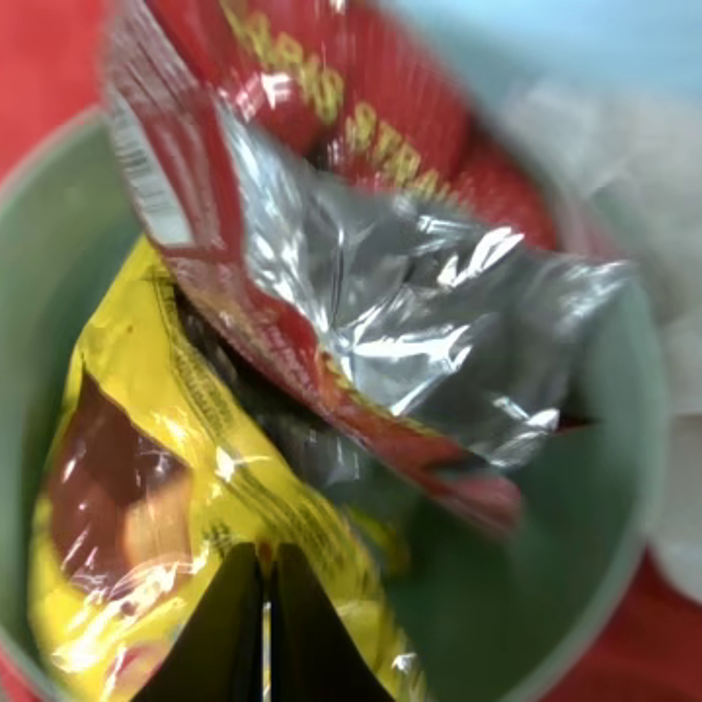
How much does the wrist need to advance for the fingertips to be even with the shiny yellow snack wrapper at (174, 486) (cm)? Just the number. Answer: 1.1
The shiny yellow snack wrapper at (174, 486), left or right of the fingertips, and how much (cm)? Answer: 1.5 to the left
